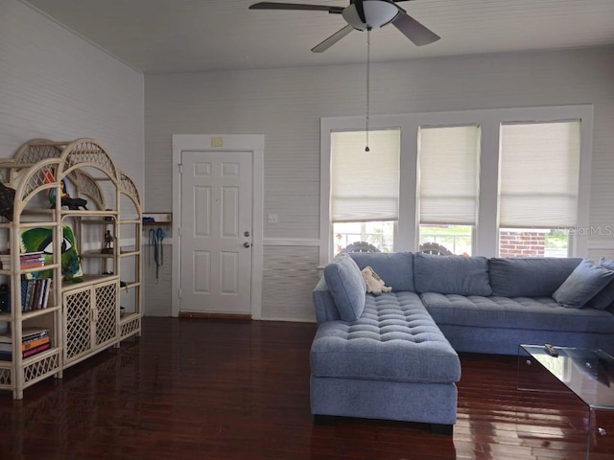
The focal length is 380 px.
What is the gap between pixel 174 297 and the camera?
4.88 metres

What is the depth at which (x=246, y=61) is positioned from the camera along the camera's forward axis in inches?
175

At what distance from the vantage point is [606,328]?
10.6 ft

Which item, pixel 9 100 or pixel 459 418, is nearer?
pixel 459 418

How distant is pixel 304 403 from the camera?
266 cm

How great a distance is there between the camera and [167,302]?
4.91 meters

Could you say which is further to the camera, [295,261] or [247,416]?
[295,261]

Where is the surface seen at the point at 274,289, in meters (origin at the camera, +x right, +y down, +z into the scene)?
(-0.40, 0.74, 4.73)

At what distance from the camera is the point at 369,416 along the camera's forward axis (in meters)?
2.36

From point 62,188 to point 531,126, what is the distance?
4.79 meters

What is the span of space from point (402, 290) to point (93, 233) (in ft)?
10.9

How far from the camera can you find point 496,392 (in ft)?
9.39

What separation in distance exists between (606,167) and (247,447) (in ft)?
14.5

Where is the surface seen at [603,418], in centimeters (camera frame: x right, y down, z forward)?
(197, 125, 255)

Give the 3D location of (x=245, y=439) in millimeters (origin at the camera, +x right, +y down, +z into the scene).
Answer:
(-363, 1230, 2254)

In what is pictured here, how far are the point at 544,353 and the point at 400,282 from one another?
1.52m

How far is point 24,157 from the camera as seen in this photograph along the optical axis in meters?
3.21

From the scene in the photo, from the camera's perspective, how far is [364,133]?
14.9ft

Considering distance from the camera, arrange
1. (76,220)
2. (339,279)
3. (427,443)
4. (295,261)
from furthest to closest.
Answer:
(295,261) → (76,220) → (339,279) → (427,443)

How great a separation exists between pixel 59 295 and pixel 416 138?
3814mm

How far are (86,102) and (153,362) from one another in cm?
271

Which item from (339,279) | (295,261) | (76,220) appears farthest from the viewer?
(295,261)

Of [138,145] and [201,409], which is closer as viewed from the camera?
[201,409]
